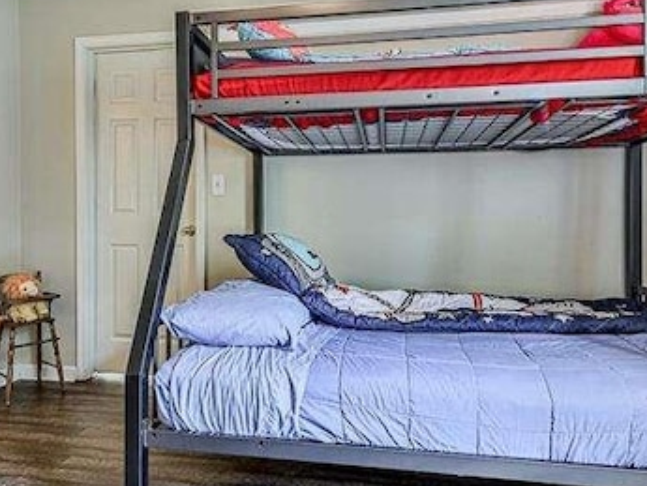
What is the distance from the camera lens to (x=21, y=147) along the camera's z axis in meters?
3.89

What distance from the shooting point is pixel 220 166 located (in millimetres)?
3740

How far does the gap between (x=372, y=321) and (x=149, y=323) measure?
42.8 inches

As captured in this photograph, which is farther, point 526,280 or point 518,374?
point 526,280

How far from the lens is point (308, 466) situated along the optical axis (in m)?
2.66

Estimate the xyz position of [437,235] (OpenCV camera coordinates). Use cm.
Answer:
(60, -4, 363)

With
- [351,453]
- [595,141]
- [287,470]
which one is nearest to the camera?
[351,453]

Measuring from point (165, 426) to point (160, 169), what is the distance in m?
2.22

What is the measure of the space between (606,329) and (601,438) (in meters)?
1.00

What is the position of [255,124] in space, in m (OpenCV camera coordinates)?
(-0.28, -0.48, 2.66)

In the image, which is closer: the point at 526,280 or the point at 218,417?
the point at 218,417

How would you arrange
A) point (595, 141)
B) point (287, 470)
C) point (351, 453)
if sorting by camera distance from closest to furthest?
point (351, 453), point (287, 470), point (595, 141)

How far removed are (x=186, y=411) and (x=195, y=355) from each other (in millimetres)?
188

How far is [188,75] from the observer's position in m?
2.12

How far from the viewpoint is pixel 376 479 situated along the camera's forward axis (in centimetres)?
255

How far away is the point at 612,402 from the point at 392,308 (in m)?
1.24

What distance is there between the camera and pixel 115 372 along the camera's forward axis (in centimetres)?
396

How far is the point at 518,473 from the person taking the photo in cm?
183

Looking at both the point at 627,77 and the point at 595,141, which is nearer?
the point at 627,77

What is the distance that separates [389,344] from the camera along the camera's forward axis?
2.37 metres

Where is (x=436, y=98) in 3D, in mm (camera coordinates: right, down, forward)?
(336, -442, 2060)

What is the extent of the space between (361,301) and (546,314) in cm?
77

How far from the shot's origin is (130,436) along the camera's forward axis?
1.88 m
